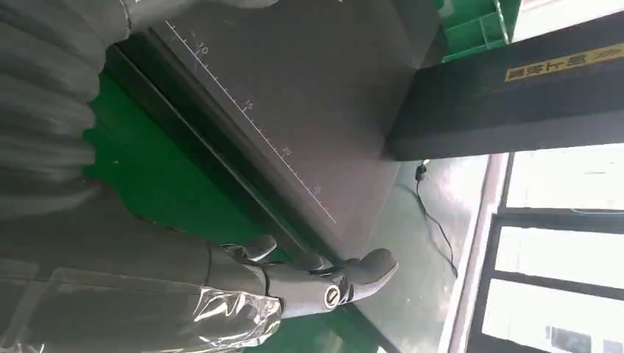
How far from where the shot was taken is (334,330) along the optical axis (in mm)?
389

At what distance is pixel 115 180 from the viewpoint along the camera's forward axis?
0.236 metres

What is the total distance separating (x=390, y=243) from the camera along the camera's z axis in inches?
16.23

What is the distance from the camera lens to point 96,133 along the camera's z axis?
228mm

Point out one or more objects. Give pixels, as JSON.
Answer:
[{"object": "counter", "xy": [294, 109]}]

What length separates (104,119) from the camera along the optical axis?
232 mm
